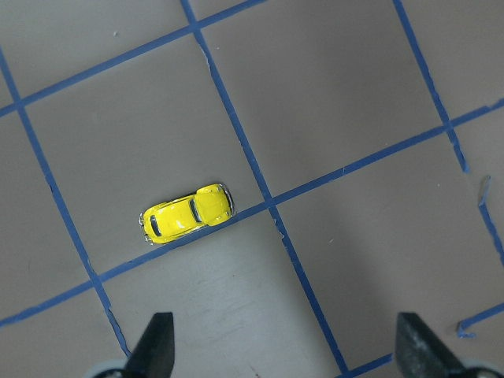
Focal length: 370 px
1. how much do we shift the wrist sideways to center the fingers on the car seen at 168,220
4.4in to the left
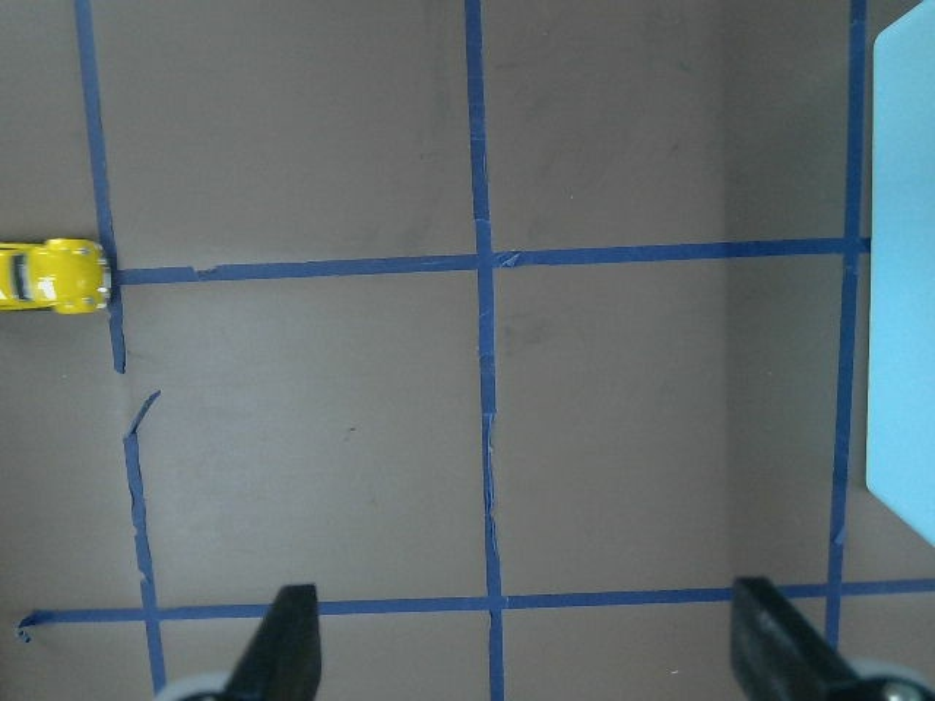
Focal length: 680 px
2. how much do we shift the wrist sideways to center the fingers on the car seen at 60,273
10.6in to the left
